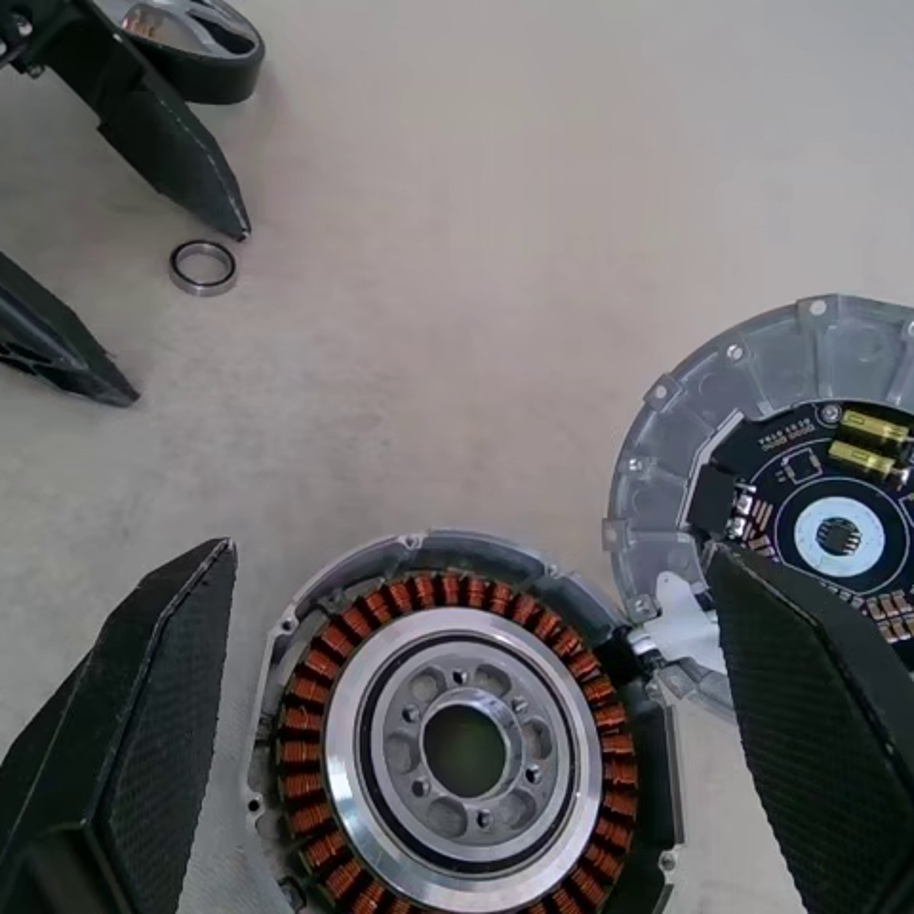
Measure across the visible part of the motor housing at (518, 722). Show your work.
True size ~ 8.2 cm
Endpoints: (256, 722), (671, 722)
Size in pixels = 671 - 256 = 415 px
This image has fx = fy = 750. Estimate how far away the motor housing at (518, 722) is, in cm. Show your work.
Depth = focal length * true size / size in pixels = 750 * 8.2 / 415 = 14.8 cm
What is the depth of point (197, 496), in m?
0.18
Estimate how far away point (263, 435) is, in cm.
19.4
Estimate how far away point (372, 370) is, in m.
0.22
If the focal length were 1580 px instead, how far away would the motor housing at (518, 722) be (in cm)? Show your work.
Depth = focal length * true size / size in pixels = 1580 * 8.2 / 415 = 31.2 cm
